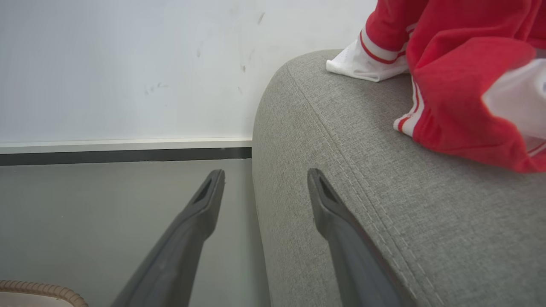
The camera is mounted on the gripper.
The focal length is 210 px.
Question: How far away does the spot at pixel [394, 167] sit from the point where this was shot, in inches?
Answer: 5.0 in

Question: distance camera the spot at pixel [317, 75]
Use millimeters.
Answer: 228 mm

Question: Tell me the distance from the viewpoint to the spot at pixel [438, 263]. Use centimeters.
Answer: 9.1 cm

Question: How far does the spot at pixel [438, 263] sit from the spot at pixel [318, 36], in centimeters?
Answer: 44.0 cm

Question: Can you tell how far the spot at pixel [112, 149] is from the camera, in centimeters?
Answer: 49.5 cm

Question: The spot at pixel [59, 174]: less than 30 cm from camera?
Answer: no

